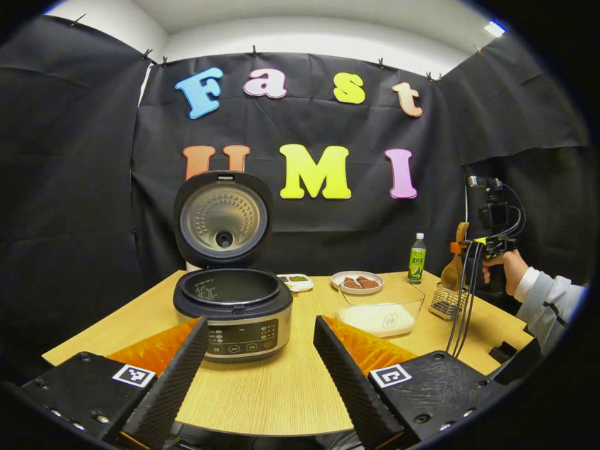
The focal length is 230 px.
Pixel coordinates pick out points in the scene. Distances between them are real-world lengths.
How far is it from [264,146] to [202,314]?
3.061 feet

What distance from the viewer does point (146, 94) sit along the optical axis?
2.727 ft

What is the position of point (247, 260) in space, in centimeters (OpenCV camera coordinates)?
(-12.4, 9.8, 52.7)

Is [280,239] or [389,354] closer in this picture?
[389,354]

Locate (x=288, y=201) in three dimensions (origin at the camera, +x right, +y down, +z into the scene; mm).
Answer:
(-51, -126, 1068)

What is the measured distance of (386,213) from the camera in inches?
44.03

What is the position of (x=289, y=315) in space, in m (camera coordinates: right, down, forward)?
(-0.015, 0.189, 0.389)

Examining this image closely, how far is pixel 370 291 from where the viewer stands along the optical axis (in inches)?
29.40

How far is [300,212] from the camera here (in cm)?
107.8

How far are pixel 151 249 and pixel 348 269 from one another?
0.992 m

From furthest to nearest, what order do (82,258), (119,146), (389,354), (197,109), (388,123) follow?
(388,123)
(197,109)
(119,146)
(82,258)
(389,354)

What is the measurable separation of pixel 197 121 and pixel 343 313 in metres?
1.124

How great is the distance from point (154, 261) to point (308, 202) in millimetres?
827

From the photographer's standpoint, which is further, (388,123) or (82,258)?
(388,123)

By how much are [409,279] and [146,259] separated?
3.958 feet

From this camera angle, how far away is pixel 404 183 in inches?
43.93

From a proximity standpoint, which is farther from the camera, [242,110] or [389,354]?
[242,110]

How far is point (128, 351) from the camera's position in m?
0.074

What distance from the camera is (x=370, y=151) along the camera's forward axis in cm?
111.3

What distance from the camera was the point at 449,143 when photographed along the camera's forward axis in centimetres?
111.0

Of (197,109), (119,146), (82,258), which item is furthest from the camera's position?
(197,109)

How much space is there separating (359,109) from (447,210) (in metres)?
0.816

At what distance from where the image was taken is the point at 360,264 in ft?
3.731
